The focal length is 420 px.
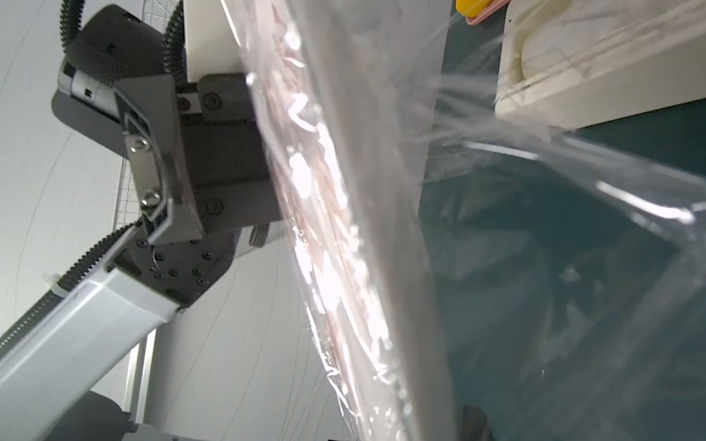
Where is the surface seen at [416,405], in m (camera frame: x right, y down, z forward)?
(0.011, 0.029, 0.071)

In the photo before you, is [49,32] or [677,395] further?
[49,32]

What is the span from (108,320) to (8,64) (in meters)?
0.531

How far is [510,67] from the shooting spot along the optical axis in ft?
1.026

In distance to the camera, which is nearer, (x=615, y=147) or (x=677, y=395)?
(x=677, y=395)

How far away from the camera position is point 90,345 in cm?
31.4

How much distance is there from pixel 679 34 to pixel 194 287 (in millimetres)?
305

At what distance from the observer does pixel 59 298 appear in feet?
1.031

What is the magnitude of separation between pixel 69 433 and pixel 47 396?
7.2 cm

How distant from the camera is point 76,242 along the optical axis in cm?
69.5

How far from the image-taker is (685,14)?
173mm

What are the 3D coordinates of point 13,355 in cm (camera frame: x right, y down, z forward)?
(-21.1, 7.9, 32.2)

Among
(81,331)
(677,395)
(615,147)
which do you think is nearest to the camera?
(677,395)

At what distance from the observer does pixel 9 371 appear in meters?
0.321

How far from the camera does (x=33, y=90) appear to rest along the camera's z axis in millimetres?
665

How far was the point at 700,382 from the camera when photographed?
0.193 m

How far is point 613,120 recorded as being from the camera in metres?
0.273

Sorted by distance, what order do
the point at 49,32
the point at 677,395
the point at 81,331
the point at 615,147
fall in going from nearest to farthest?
1. the point at 677,395
2. the point at 615,147
3. the point at 81,331
4. the point at 49,32

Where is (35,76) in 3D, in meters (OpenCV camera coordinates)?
(-0.422, -0.186, 0.663)

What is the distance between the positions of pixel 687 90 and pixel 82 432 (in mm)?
495

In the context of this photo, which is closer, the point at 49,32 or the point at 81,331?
the point at 81,331

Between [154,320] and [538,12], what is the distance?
1.088 ft

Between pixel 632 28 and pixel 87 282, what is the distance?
0.355 m
